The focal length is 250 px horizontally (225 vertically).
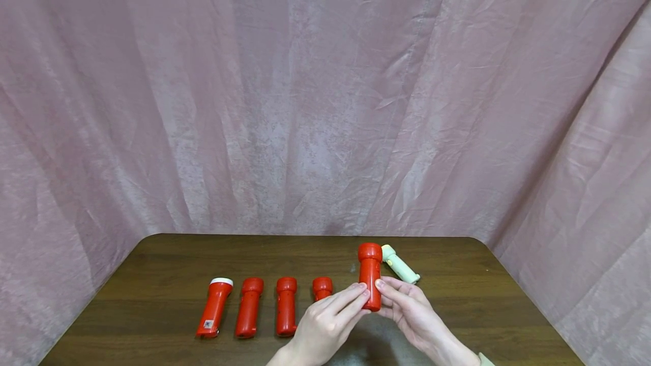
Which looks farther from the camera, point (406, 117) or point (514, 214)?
point (514, 214)

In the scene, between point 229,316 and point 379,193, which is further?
point 379,193

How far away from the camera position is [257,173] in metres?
0.58

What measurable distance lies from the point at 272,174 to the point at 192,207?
0.808ft

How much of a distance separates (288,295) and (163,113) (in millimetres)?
480

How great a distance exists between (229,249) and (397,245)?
484 mm

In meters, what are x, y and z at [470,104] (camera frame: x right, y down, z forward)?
(0.286, -0.172, 0.495)

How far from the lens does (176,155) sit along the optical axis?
539 mm

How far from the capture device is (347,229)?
28.57 inches

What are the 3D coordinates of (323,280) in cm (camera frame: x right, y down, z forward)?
(-1.2, 25.0, 56.2)

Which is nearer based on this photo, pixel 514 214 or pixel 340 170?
pixel 340 170

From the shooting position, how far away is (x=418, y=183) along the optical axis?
0.62m

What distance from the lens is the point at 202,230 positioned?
70.0cm

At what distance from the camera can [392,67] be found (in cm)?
44.6

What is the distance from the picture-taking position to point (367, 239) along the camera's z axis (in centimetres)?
75.9

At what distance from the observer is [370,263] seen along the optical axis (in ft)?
1.42

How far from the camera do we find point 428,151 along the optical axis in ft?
1.84

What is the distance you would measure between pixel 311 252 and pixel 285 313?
0.696 ft

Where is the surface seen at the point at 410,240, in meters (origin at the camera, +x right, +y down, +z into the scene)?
(0.249, 0.200, 0.750)

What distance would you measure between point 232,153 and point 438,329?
1.677ft

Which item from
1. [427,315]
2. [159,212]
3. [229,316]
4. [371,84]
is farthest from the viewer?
[159,212]

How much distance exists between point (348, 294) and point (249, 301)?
25.9cm

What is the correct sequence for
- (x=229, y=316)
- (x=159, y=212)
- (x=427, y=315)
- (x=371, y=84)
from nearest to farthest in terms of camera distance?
(x=427, y=315), (x=371, y=84), (x=229, y=316), (x=159, y=212)
